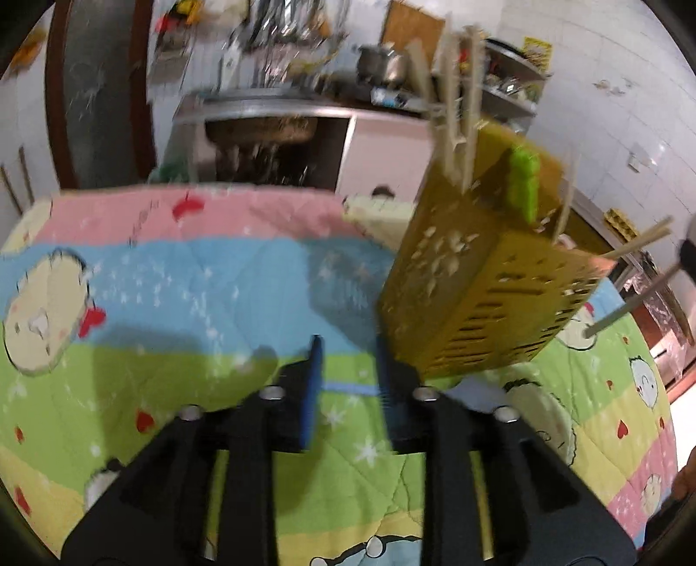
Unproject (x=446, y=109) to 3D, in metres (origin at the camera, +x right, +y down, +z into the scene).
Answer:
(0.051, -0.088, 0.114)

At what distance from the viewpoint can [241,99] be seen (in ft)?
2.56

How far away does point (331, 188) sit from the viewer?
111.5 cm

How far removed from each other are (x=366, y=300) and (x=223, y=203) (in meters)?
0.19

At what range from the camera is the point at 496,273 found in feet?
0.35

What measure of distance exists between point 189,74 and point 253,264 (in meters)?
1.29

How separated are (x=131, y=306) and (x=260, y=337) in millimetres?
114

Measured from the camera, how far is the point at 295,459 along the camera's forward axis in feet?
0.42

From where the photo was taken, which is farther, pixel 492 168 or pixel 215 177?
pixel 215 177

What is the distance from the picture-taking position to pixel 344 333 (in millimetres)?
193

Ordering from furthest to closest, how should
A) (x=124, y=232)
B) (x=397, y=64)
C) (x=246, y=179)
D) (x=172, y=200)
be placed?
(x=246, y=179) → (x=397, y=64) → (x=172, y=200) → (x=124, y=232)

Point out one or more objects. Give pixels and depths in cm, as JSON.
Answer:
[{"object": "holder", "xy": [487, 279], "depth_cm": 10.9}]

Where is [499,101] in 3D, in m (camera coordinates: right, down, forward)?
(1.161, -1.349, 1.495)

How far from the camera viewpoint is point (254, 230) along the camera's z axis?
0.24 metres

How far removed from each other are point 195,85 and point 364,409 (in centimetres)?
142.7

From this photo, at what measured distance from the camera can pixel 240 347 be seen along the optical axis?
16.7 cm

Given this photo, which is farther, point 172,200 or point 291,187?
point 291,187

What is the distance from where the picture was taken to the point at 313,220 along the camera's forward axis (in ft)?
0.89
